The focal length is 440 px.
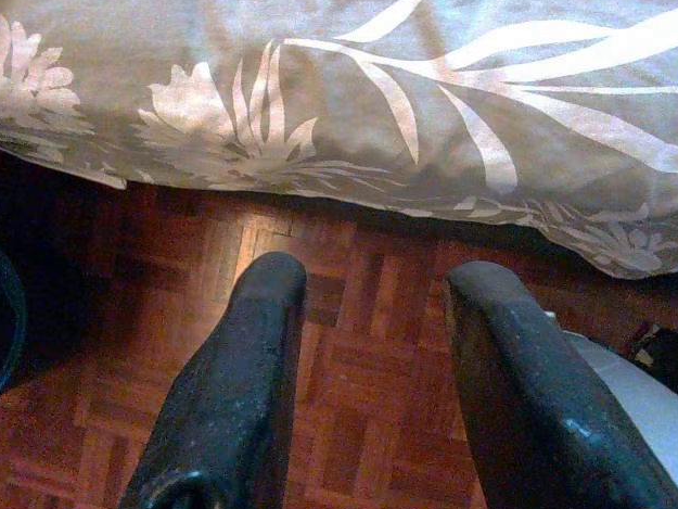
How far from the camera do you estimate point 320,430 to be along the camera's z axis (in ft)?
2.25

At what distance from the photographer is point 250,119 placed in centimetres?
27.7

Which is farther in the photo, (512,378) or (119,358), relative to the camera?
(119,358)

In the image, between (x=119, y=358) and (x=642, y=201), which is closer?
(x=642, y=201)

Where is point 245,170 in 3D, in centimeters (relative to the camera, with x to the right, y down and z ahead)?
(-7.0, -6.3, 33.1)

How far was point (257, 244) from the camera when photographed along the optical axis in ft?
2.25

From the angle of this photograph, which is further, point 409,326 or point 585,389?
point 409,326

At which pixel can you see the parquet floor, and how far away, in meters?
(353,363), 0.676 meters

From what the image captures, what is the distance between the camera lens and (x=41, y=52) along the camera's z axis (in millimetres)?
275

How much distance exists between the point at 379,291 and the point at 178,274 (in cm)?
32.2

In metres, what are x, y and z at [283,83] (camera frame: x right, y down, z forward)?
(-0.033, -0.103, 0.262)

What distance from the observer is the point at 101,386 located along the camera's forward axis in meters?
0.72

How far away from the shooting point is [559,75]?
0.24 metres

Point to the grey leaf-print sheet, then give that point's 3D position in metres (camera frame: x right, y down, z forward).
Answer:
[449, 92], at (0.064, -0.093, 0.250)

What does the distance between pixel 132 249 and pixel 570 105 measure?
66.4 centimetres

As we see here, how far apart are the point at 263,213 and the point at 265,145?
0.40m

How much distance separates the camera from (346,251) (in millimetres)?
672

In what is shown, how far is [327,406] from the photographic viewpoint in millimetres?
683

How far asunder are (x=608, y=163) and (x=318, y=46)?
7.17 inches
